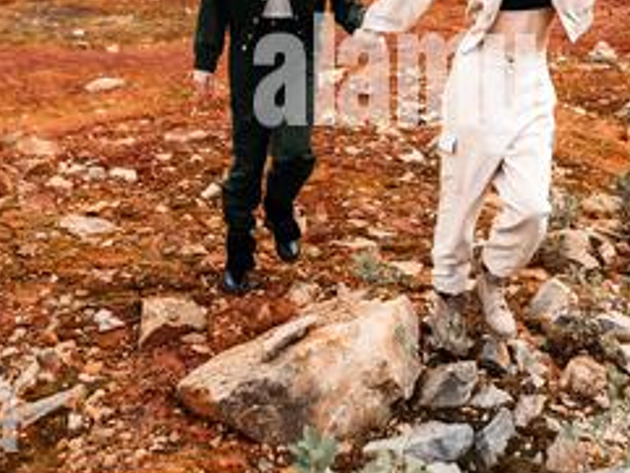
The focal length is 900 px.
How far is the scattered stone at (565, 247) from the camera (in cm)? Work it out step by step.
Endpoints: (538, 259), (598, 259)
Physical span ≈ 26.6 cm
Span in pixels = 598 − 538 = 60 px
Depth = focal length × physical span ÷ span in pixels = 900 × 26.6 ÷ 60 = 399.0 cm
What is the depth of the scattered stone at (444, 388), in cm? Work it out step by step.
Endpoints: (419, 385), (477, 385)
Physical span ≈ 19.3 cm
Span in pixels = 477 − 419 = 58 px
Depth = focal length × physical span ÷ span in pixels = 900 × 19.3 ÷ 58 = 299.5 cm
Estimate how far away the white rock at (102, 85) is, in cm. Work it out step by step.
Endpoints: (84, 87), (125, 81)
Physical span ≈ 35.5 cm
Span in pixels = √((125 − 84)² + (87 − 81)²) = 41 px
Depth = focal length × physical span ÷ span in pixels = 900 × 35.5 ÷ 41 = 779.3 cm
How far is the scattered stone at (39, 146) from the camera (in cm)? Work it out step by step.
Endpoints: (14, 144), (59, 150)
Physical span ≈ 27.8 cm
Span in pixels = √((59 − 14)² + (150 − 144)²) = 45 px
Depth = focal length × physical span ÷ span in pixels = 900 × 27.8 ÷ 45 = 556.0 cm
